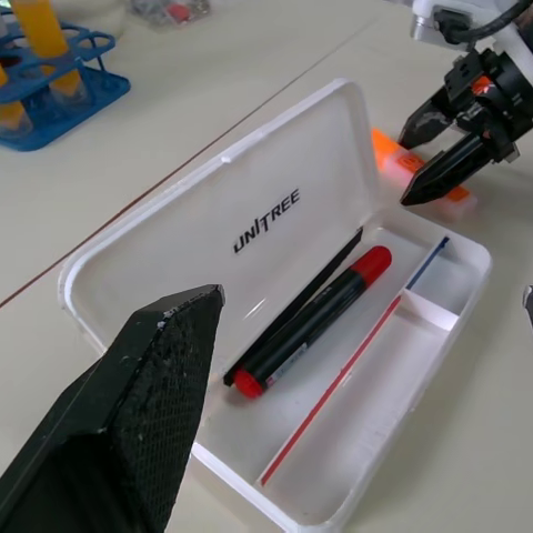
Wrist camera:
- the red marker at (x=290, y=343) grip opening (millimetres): 18
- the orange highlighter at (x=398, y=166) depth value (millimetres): 340
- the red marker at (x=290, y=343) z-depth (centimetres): 23.3
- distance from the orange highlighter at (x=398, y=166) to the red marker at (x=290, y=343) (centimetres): 17.6
